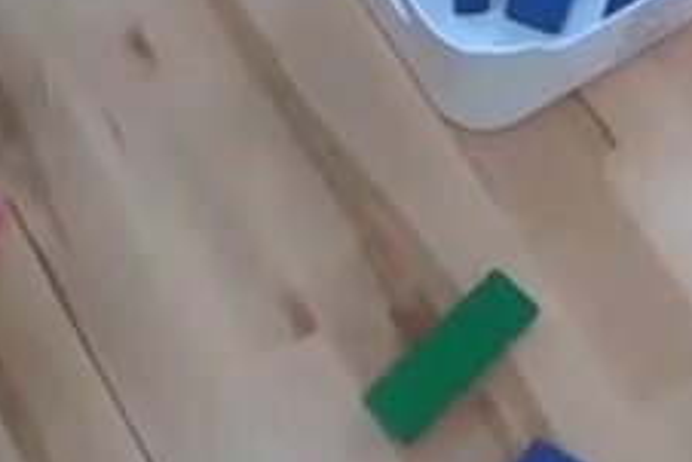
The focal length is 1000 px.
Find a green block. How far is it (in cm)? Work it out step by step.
Position in the image: (497, 310)
Edges: (382, 423), (519, 292)
Apparent size = sqrt((519 - 382)^2 + (423 - 292)^2) = 190 px
Physical size ≈ 7.3 cm
Distance = focal length * physical size / apparent size = 1000 * 7.3 / 190 = 38.4 cm
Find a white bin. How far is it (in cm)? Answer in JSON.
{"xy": [497, 68], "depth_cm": 35.4}
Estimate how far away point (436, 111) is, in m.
0.417
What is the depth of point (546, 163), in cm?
41.1
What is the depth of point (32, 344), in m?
0.412
